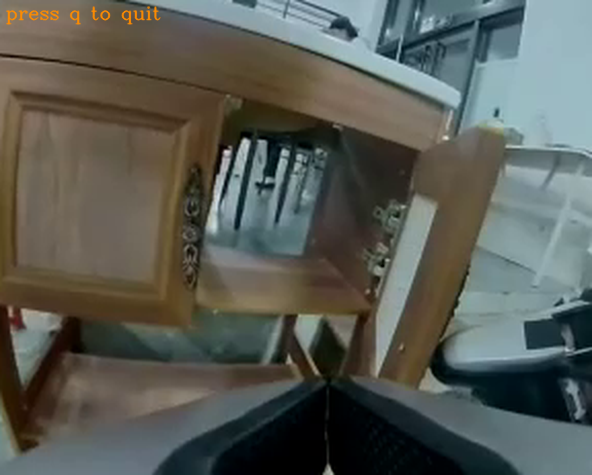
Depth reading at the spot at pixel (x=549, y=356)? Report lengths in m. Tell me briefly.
Roughly 0.14 m.

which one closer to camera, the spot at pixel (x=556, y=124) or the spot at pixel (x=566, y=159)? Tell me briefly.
The spot at pixel (x=566, y=159).

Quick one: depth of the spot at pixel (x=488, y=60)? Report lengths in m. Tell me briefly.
Roughly 3.00 m.

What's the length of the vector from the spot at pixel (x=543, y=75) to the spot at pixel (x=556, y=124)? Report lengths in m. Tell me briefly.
That's roughly 0.51 m.

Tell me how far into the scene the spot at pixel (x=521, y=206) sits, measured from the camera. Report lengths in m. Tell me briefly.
1.98 m.

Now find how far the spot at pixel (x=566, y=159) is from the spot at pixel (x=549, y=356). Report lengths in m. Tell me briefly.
Roughly 1.90 m in a straight line.

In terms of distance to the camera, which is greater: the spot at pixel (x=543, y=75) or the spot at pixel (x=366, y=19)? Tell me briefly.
The spot at pixel (x=366, y=19) is the farther one.

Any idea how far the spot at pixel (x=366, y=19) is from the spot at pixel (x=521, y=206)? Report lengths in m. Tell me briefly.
I'd say 5.24 m.

